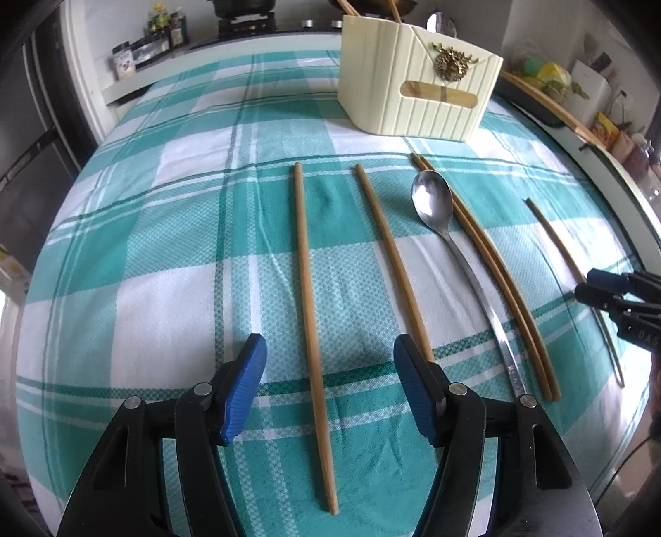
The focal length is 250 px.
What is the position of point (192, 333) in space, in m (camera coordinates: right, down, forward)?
(-0.075, 0.033, 0.124)

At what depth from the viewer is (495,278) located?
0.15 meters

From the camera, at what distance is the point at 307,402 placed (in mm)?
111

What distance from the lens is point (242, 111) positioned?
0.847 feet

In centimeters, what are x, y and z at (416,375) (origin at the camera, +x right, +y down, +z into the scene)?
(3.2, 3.8, 8.5)

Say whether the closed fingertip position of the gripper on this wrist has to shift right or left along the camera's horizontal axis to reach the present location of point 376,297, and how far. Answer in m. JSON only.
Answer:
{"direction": "right", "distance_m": 0.027}

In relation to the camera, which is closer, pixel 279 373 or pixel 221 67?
pixel 279 373

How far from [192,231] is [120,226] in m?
0.08

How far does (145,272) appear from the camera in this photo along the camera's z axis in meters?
0.14

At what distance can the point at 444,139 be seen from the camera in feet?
0.80

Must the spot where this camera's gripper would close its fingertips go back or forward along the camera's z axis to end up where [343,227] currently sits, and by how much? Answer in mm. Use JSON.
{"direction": "forward", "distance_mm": 36}

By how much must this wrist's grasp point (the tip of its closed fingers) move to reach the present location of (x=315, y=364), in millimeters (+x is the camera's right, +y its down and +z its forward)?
(-6, 10, -10)

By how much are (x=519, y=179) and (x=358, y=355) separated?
0.28m

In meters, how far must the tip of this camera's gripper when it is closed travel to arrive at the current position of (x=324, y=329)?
0.006

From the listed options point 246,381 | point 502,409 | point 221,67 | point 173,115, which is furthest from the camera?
point 221,67

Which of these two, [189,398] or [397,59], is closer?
[189,398]

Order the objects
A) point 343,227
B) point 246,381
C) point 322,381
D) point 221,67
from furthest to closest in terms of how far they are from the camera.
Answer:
point 221,67 → point 343,227 → point 322,381 → point 246,381

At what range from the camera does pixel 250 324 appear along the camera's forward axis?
130 millimetres

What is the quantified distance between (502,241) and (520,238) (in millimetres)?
27

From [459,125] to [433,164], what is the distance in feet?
0.27

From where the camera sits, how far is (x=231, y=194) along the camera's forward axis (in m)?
0.18

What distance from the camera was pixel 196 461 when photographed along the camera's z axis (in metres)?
0.04

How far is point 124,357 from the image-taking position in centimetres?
11.1

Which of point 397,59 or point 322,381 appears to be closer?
point 322,381

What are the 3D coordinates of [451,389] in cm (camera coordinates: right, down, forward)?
(4.2, 4.0, 7.4)

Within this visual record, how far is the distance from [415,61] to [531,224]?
0.612ft

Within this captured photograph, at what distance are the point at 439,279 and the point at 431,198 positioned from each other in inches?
2.29
